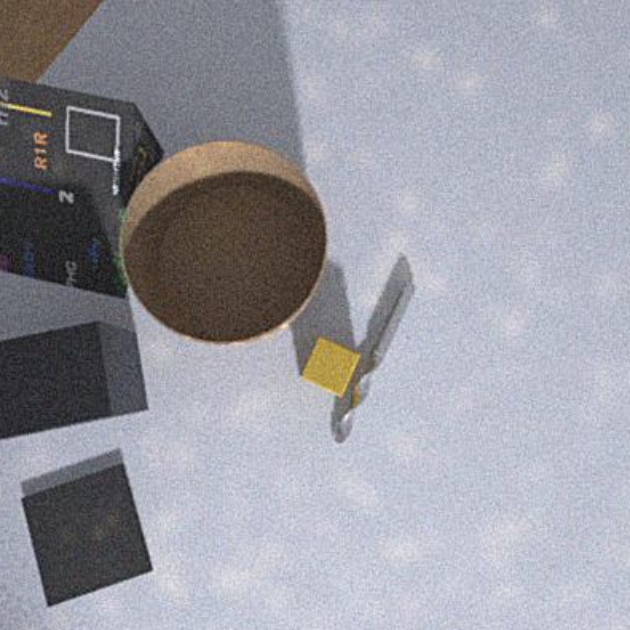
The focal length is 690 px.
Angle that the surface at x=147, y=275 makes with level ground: 84 deg
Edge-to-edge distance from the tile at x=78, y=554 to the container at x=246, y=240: 91 mm
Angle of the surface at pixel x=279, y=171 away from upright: 4 deg
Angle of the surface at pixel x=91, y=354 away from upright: 90 deg
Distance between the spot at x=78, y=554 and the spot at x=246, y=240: 216 mm
